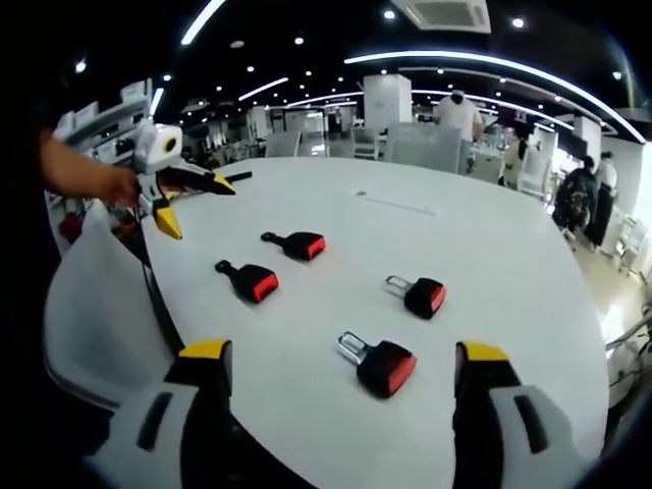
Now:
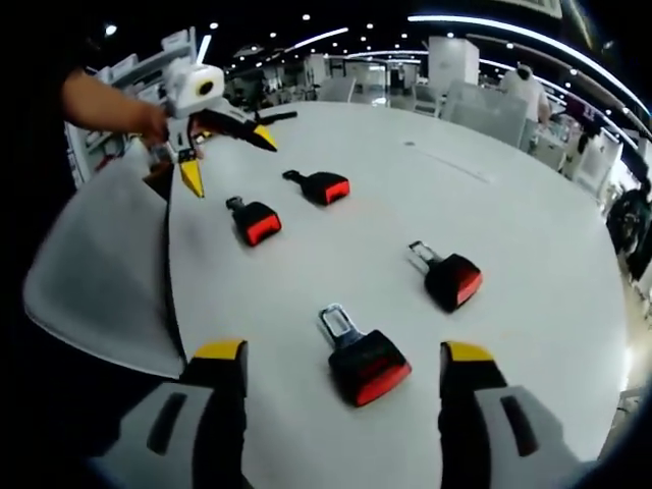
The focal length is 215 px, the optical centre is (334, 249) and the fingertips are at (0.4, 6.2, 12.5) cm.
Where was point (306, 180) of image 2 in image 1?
[285, 241]
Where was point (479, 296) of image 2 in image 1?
[447, 304]
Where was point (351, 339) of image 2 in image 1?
[368, 351]
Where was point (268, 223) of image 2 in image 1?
[268, 282]
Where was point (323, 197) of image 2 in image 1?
[305, 254]
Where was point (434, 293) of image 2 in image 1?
[413, 309]
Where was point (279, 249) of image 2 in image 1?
[281, 301]
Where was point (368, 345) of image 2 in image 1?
[382, 350]
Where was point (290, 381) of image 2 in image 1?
[328, 395]
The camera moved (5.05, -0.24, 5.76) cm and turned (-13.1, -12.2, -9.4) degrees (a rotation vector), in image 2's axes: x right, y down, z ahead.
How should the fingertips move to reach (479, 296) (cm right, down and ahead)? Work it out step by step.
Match in image 1: (447, 304)
Lens distortion: too large to triangulate
Depth by eye ≈ 18.3 cm
Right of the camera ≈ 15.1 cm
Down from the camera ≈ 4.9 cm
Offset = (right, down, depth) − fingertips = (15.1, 4.9, 18.3) − (0.4, 6.2, 12.5) = (14.7, -1.3, 5.8) cm
Would closing now pinch that exact spot? no
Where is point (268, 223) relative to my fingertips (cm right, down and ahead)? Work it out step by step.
Match in image 1: (268, 282)
Lens distortion: small
Without the rotation = (268, 282) rotated by (13.1, 12.2, 9.4) degrees = (316, 225)
Parallax in x = 316 − 268 = 48 px
Pixels from centre = 316 − 334 = -18 px
Depth = (focal length × move right − pixels from centre × move ahead) / parallax = (215 × 5.05 − (-18) × 5.76) / 48 = (1085.75 − (-103.68)) / 48 = 1189.43 / 48 = 24.8 cm
Right of the camera ≈ -7.9 cm
Down from the camera ≈ -3.1 cm
Offset = (right, down, depth) − fingertips = (-7.9, -3.1, 24.8) − (0.4, 6.2, 12.5) = (-8.3, -9.3, 12.3) cm
Would closing now pinch that exact spot? no
